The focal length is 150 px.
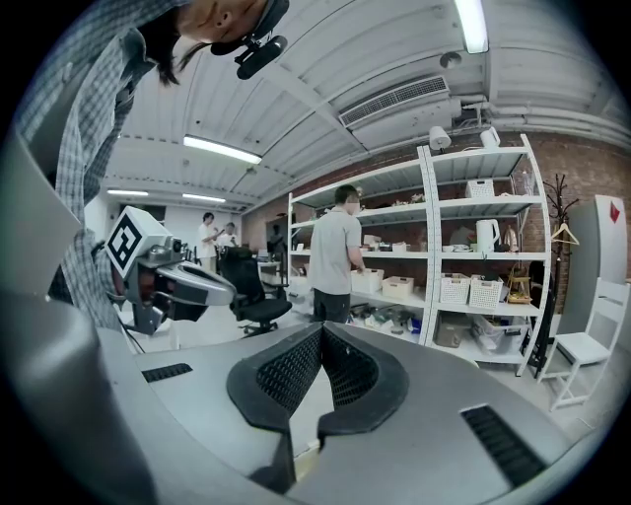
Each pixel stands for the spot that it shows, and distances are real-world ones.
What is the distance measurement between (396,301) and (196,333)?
2333 millimetres

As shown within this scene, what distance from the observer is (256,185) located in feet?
12.811

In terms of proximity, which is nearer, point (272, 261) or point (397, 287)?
point (397, 287)

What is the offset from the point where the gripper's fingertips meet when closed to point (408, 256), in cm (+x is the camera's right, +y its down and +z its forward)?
(76.4, -0.6, 108.6)

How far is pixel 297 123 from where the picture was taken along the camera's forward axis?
1.756m

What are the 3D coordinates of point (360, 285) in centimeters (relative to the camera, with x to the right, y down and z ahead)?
(39.7, 35.0, 148.3)

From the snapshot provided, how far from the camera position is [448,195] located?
139.7 cm

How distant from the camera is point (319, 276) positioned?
1.191 meters

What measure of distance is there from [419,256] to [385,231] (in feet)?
2.921

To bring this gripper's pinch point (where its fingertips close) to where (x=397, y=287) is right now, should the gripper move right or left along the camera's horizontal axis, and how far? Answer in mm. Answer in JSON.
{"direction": "right", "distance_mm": 693}

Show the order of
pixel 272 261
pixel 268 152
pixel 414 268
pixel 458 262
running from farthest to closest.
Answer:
pixel 272 261 > pixel 268 152 > pixel 414 268 > pixel 458 262

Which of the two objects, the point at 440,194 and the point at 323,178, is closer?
the point at 440,194

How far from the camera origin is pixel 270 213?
13.524 ft

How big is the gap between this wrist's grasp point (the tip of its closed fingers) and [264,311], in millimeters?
1467

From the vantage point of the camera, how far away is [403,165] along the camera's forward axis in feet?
3.894

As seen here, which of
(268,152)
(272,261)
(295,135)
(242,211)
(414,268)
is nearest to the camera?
(414,268)

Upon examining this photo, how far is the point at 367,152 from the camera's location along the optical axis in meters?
1.964

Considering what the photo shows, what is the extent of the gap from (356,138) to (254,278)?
239.8 cm

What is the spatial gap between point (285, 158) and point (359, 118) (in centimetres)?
175.8

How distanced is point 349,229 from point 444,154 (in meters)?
1.236

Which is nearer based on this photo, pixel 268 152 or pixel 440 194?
pixel 440 194

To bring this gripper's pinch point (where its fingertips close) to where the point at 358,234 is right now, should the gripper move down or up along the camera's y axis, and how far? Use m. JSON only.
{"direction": "up", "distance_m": 0.185}

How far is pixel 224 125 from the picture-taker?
1606 millimetres

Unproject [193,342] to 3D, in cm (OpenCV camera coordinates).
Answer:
(-145.5, 103.9, 122.3)

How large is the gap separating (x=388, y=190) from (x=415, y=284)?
50.44 inches

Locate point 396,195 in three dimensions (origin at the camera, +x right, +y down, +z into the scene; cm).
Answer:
(101.2, -75.2, 181.9)

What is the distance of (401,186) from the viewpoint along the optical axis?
1.691m
